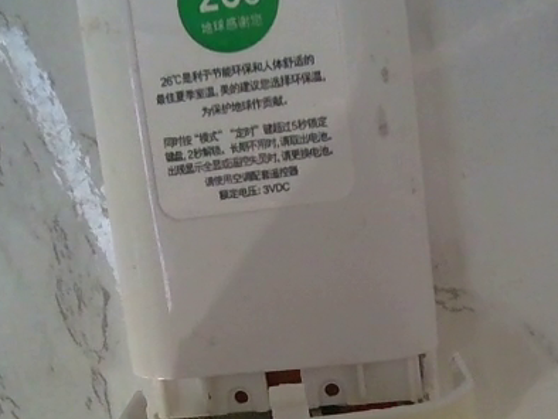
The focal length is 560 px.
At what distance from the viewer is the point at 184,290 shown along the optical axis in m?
0.09

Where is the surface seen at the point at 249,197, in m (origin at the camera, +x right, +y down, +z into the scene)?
(-0.004, -0.002, 0.088)

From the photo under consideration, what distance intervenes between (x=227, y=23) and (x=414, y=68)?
36 millimetres

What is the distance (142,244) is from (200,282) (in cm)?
1.1

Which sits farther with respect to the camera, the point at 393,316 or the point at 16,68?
the point at 16,68

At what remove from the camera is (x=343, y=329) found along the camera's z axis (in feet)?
0.29

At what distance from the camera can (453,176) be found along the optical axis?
0.10 m

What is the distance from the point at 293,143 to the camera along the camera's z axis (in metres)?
0.09

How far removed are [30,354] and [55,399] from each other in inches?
0.43

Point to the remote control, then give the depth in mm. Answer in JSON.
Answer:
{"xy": [258, 118], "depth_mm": 87}

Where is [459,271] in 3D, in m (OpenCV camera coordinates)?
(0.034, 0.012, 0.103)

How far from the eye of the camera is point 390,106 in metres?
0.09

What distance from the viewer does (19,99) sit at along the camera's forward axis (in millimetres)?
112

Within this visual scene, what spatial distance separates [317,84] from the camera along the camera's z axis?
0.281 ft

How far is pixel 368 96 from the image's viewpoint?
8.5 centimetres

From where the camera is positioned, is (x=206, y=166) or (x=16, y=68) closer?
(x=206, y=166)
